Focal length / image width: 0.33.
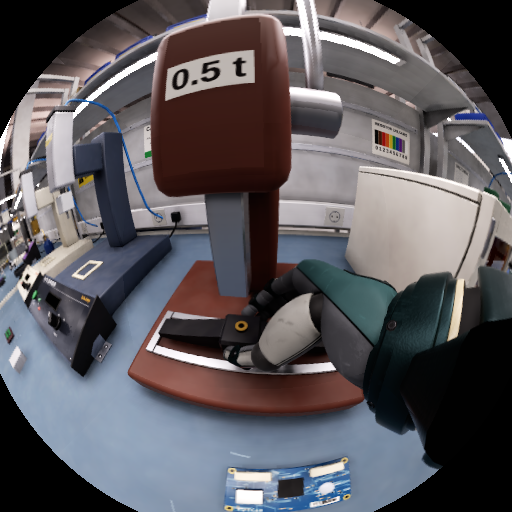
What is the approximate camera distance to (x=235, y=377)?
0.449 feet

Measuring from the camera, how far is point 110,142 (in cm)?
26.1

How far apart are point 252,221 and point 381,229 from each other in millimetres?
238

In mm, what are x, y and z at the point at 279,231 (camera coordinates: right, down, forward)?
(83, -86, 588)

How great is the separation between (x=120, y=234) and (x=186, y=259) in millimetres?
222

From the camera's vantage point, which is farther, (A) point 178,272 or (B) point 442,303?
(A) point 178,272

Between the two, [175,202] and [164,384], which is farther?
[175,202]

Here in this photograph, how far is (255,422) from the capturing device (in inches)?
4.64

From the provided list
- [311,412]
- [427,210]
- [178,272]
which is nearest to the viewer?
[311,412]

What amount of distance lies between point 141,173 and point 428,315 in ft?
2.550

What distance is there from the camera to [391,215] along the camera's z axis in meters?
0.213

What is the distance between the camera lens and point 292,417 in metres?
0.121

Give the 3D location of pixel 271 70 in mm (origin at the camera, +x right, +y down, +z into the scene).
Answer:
(6, -75, 39)

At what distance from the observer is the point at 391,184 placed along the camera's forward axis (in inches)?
7.92

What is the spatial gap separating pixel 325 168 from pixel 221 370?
1.894 ft

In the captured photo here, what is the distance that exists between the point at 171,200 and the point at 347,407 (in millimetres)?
717

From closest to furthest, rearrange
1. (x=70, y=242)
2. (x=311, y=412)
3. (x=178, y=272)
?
(x=311, y=412), (x=178, y=272), (x=70, y=242)

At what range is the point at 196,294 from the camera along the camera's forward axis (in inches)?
9.75

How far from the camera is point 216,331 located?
0.505 feet

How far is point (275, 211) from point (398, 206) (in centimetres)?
20.3

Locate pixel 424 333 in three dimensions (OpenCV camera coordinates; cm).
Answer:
(4.3, 2.0, 2.5)

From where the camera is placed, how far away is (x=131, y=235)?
42.4cm
